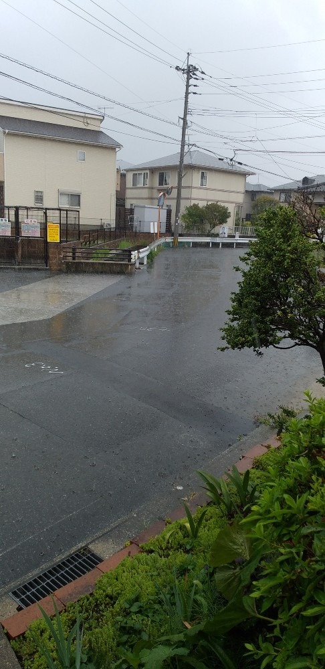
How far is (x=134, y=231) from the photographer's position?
3700 cm

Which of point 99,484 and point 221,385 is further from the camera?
point 221,385

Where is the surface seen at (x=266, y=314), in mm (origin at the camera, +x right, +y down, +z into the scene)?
(1090, -214, 5129)

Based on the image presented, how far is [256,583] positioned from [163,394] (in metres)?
5.05

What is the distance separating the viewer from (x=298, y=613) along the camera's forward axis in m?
1.72

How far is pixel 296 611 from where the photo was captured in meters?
1.66

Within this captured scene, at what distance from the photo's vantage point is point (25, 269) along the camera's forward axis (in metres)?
19.7

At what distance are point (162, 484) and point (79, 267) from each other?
16522mm

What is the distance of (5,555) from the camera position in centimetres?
354

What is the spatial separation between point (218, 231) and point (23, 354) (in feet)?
129

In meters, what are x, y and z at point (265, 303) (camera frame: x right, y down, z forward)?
(1.08, -0.33, 5.12)

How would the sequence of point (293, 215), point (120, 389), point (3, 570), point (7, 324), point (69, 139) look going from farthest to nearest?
point (69, 139) → point (7, 324) → point (120, 389) → point (293, 215) → point (3, 570)

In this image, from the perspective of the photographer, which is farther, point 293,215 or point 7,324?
point 7,324

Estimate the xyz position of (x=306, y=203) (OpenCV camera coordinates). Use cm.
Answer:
(165, -150, 559)

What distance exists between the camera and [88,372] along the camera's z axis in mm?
7574

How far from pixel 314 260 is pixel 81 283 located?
12967 mm

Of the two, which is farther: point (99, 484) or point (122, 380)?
point (122, 380)

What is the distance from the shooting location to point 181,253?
103ft

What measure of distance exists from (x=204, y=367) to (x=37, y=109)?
32.6 m

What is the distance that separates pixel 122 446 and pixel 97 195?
32405 mm

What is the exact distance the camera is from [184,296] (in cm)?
1537

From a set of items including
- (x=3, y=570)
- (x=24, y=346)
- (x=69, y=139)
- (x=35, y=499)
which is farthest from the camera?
(x=69, y=139)

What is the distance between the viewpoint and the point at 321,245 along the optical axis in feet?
15.7
